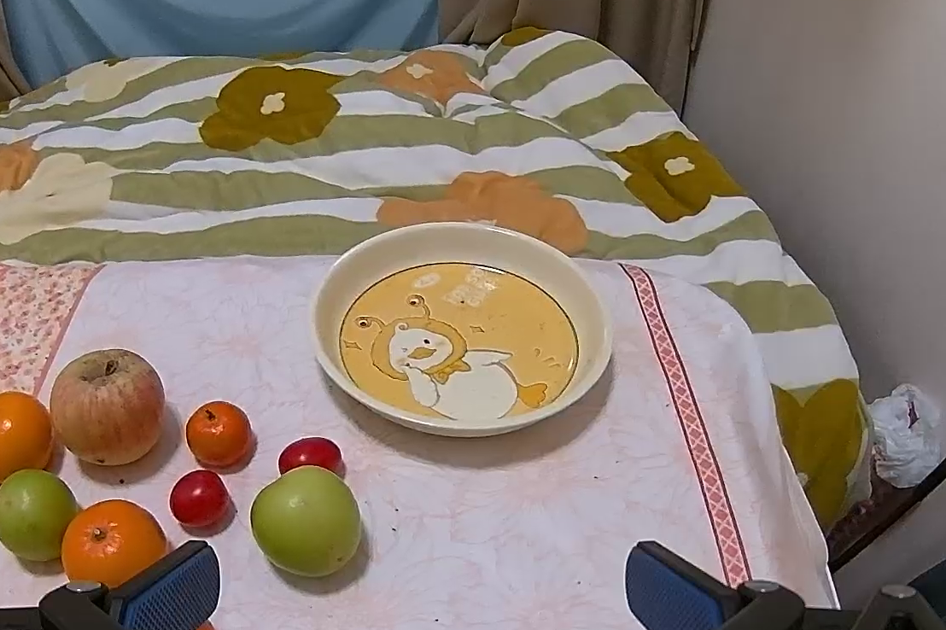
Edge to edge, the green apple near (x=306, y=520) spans 5.2 centimeters.
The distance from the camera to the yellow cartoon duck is 40.3 centimeters.
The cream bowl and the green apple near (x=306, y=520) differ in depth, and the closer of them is the green apple.
